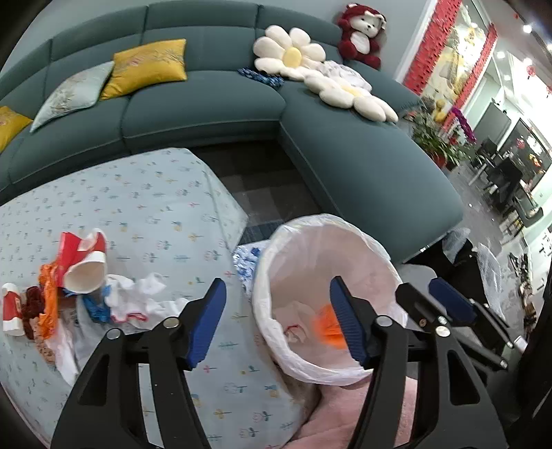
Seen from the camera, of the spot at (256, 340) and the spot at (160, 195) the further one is the spot at (160, 195).
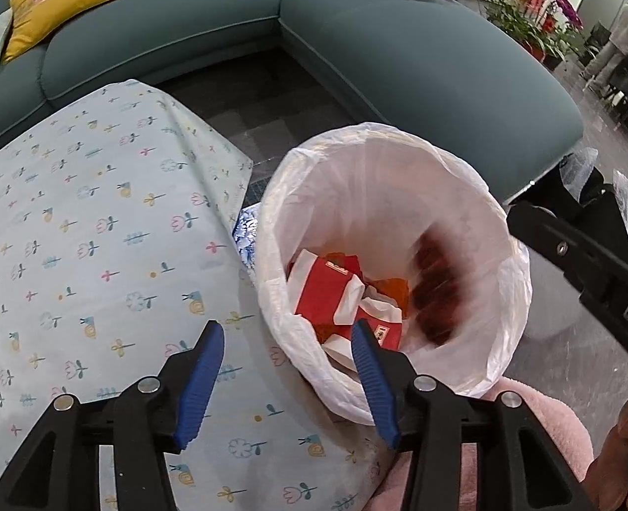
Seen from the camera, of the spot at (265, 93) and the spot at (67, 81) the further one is the spot at (265, 93).
